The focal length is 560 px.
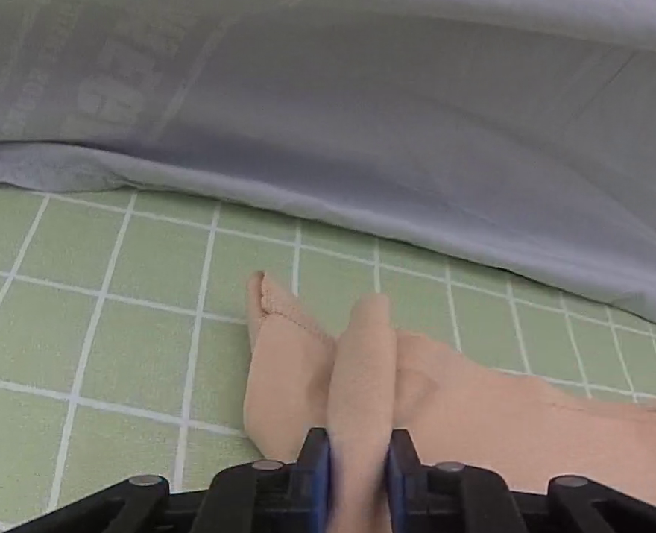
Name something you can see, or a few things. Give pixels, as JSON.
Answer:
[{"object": "thin peach-beige knit garment", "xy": [509, 416]}]

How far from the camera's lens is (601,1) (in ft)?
0.61

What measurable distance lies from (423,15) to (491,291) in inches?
5.72

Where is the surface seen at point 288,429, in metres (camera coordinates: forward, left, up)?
(0.174, 0.013, -0.052)

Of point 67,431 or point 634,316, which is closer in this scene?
point 67,431

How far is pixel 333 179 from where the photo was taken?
9.93 inches

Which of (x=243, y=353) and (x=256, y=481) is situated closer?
(x=256, y=481)

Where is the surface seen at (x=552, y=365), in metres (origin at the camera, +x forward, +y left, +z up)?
(0.256, -0.111, -0.048)

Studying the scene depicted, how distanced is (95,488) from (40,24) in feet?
0.54

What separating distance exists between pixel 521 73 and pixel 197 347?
173 mm

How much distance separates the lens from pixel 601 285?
0.30m

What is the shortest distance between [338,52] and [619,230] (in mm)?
196

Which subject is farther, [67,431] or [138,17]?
[138,17]

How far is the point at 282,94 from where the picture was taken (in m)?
0.22

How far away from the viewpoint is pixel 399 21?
19.5 centimetres

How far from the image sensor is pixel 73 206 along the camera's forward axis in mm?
220

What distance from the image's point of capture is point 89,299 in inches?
7.62

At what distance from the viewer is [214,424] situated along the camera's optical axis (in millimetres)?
179
